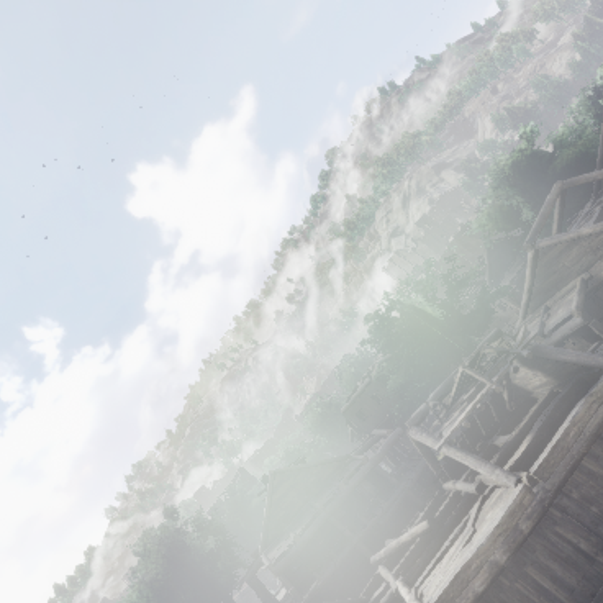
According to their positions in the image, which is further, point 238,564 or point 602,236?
point 238,564

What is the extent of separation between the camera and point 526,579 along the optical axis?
14.2 m

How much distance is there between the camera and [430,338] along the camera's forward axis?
3939cm

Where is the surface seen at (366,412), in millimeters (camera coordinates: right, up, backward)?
(5124, -9270, -42714)

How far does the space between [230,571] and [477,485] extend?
2537 centimetres

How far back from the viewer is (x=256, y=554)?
116ft

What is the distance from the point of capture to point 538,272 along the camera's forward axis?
1041 inches

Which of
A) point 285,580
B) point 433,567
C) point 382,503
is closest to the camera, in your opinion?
point 433,567

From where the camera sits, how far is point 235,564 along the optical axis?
36.4m

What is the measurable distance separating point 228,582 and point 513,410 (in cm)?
2704

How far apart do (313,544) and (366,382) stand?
1413 centimetres

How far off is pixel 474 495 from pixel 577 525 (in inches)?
260

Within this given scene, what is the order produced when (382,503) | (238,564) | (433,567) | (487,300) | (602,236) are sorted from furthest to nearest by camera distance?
1. (487,300)
2. (238,564)
3. (382,503)
4. (602,236)
5. (433,567)

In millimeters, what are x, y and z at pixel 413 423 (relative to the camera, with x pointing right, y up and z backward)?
(4223, -4809, -20236)

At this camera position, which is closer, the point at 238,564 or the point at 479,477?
the point at 479,477

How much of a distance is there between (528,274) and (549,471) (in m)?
13.4

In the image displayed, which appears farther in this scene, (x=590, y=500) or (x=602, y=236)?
(x=602, y=236)

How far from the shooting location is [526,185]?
4581 cm

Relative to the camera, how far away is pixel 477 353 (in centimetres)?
1883

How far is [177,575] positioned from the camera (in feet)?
126

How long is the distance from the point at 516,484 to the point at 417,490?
2486cm

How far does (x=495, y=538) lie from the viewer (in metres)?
14.6

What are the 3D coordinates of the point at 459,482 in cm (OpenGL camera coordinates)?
(630, -744, -2121)
